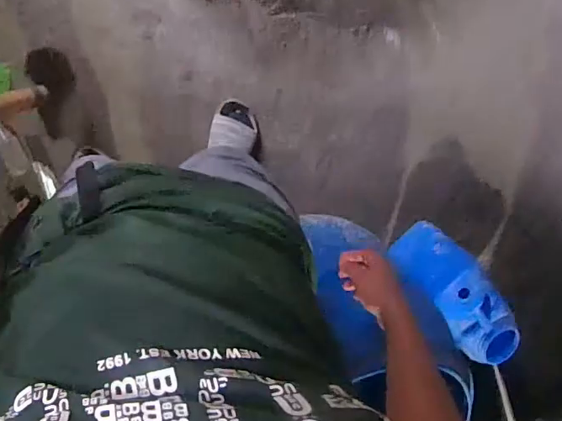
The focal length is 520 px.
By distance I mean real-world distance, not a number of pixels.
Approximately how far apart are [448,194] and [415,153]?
18.3 centimetres

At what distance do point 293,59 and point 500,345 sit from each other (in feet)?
3.09

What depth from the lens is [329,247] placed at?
42.72 inches

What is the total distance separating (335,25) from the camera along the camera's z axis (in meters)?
1.30

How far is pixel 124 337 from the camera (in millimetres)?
328

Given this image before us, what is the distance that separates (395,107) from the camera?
56.72 inches

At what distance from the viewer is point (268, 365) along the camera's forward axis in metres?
0.33

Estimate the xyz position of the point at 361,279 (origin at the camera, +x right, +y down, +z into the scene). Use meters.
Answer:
(0.110, 0.095, 0.696)

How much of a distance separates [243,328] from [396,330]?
30.0 centimetres

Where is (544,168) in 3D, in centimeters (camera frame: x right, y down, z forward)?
(88.0, -8.9, 154.7)

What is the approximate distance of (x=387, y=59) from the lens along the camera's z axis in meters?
1.37

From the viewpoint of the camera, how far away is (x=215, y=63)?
4.358 ft

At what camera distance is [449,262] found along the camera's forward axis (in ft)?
4.30

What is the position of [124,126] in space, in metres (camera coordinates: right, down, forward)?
(-0.434, -0.231, 1.377)

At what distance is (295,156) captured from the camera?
1456 millimetres
